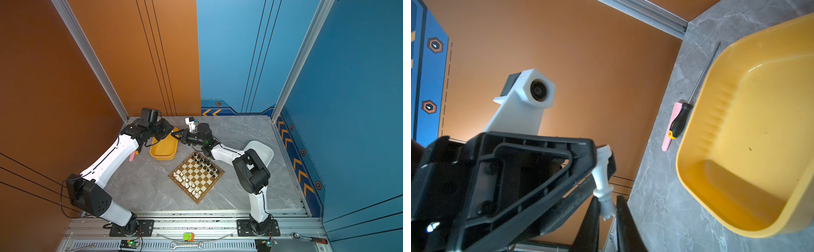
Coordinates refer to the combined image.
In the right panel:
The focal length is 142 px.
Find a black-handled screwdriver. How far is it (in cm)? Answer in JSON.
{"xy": [680, 119], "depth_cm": 37.6}
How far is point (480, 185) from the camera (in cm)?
8.4
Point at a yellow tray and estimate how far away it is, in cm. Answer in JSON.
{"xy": [694, 122], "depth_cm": 27.6}
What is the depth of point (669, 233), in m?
0.337
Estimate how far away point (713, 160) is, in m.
0.277
